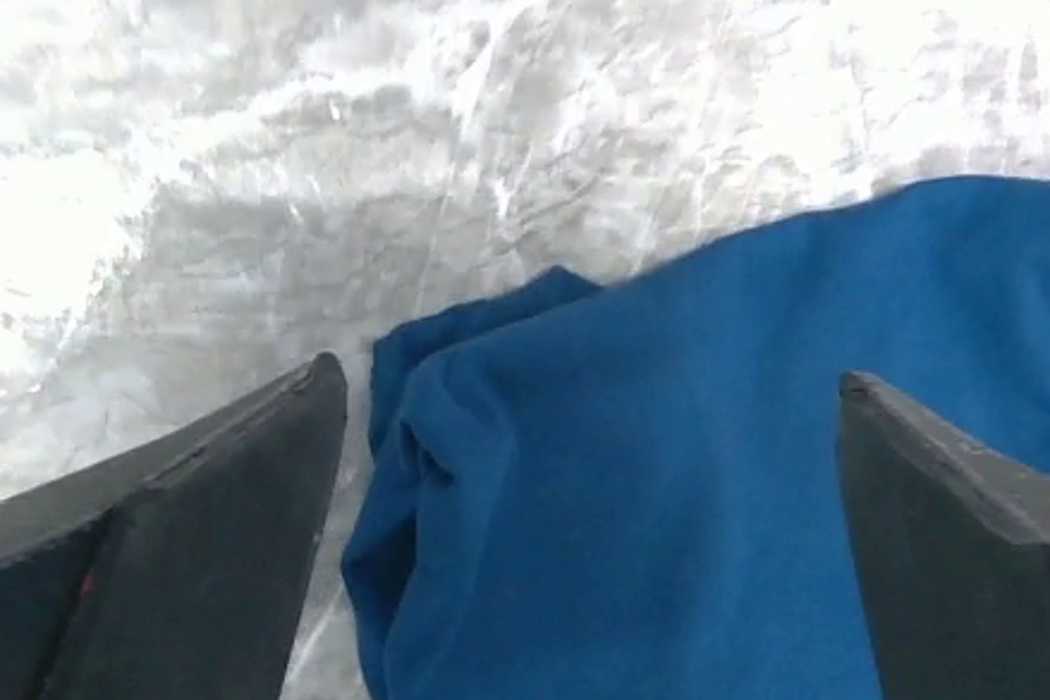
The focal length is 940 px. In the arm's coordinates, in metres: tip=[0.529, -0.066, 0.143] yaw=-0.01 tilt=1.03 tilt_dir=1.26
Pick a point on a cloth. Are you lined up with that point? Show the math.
Cloth: at (599, 560)
Where the gripper would land if it went straight down: (425, 373)
Gap right in the picture ≈ 0.050 m
Gap up in the picture ≈ -0.052 m
Picture right, in the arm's axes = (cos(yaw), sin(yaw)) = (cos(-0.01), sin(-0.01)) = (1.000, -0.010)
Picture up, in the arm's axes = (-sin(yaw), cos(yaw)) = (0.010, 1.000)
Move = gap right * picture right + gap up * picture up = 0.050 * (1.000, -0.010) + (-0.052) * (0.010, 1.000) = (0.049, -0.052) m
Target = tip + move = (0.529, -0.066) + (0.049, -0.052) = (0.578, -0.118) m
Distance to move = sqrt(0.049^2 + (-0.052)^2) = 0.071 m
Lined up (within 0.02 m)? 0.071 >= 0.02, so no
